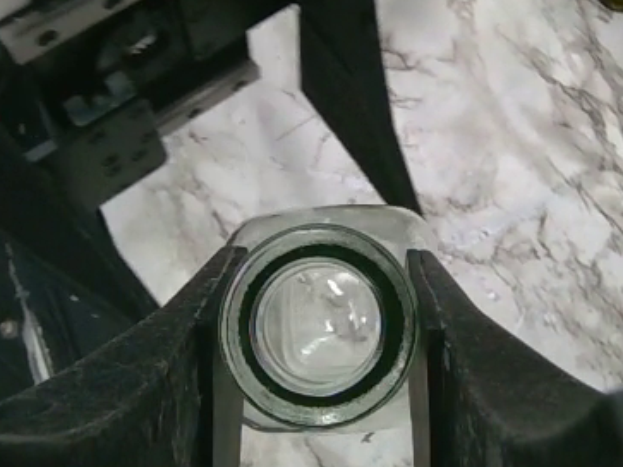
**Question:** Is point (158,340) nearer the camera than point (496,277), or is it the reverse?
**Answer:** point (158,340)

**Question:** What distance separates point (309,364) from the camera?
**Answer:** about 117 millimetres

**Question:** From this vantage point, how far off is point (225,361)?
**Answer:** about 117 millimetres

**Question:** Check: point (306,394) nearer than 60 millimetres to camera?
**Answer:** nope

